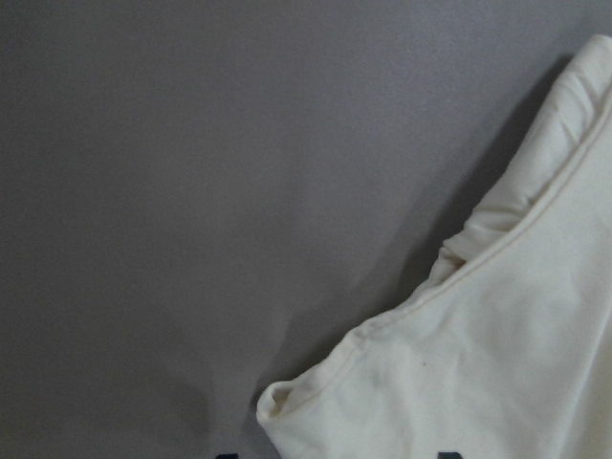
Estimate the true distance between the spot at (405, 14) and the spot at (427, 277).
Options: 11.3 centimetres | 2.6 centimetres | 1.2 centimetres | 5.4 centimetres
11.3 centimetres
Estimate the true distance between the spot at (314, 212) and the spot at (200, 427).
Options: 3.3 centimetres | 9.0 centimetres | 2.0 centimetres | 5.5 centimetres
9.0 centimetres
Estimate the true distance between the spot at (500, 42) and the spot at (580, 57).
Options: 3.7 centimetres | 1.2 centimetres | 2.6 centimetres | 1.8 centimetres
3.7 centimetres
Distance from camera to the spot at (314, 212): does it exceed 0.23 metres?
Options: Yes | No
No
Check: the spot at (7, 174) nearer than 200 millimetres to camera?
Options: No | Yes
Yes
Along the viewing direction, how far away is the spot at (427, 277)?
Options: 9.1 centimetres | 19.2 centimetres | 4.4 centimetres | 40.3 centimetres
19.2 centimetres
